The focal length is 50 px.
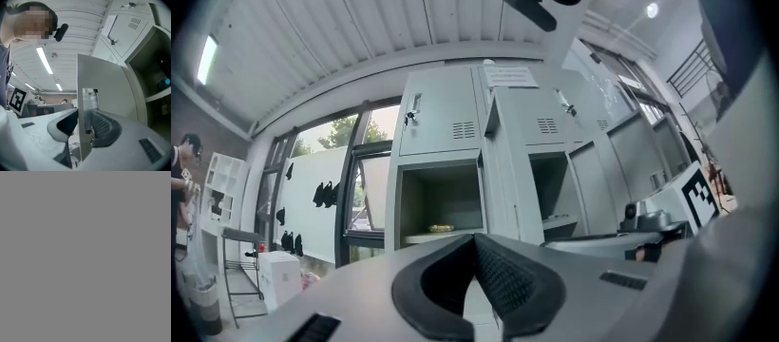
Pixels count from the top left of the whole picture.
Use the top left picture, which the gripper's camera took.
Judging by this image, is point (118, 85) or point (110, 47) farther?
point (110, 47)

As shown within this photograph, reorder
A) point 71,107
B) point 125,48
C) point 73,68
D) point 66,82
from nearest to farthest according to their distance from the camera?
point 71,107, point 125,48, point 73,68, point 66,82

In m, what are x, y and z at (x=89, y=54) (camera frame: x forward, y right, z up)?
(1.668, 0.169, 1.156)

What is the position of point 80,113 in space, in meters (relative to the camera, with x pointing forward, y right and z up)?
(0.105, -0.011, -0.064)

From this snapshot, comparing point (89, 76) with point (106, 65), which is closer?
point (89, 76)

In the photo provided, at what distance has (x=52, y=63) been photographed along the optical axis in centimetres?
178.6

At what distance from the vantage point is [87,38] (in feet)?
3.844

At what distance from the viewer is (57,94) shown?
4607 millimetres

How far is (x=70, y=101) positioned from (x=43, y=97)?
3097 millimetres

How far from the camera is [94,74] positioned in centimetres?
14.3

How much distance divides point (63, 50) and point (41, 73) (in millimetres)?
1828

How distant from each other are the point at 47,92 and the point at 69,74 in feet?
11.712

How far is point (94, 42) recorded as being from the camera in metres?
1.296

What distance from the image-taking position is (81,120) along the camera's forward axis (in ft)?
0.331

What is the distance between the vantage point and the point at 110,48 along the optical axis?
31.2 centimetres

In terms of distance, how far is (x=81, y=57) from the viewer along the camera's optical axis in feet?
0.515

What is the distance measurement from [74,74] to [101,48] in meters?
2.411
